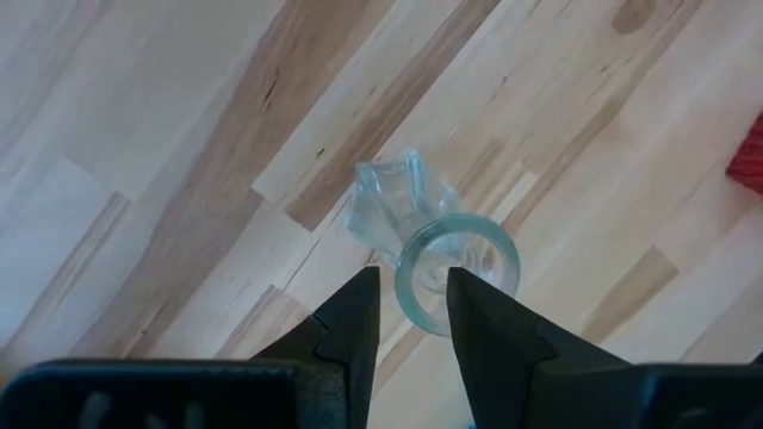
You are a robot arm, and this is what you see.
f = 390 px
The lateral offset of the ribbed red vase from the gripper fingertips is 22.1cm right.
